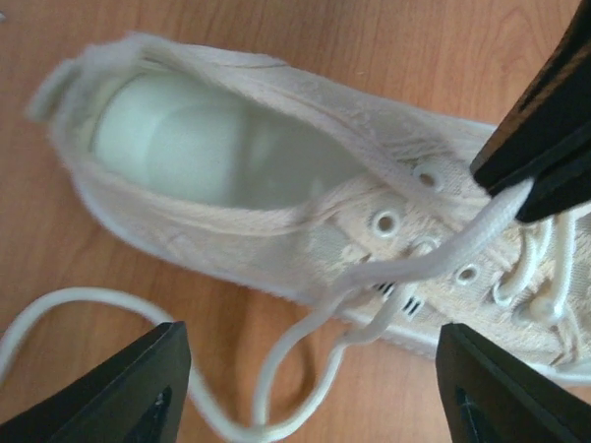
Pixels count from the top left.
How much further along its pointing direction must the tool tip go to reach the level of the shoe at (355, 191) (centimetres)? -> 2.3
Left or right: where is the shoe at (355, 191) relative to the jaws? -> right
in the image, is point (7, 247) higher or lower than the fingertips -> higher
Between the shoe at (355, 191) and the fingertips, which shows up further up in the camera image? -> the shoe at (355, 191)
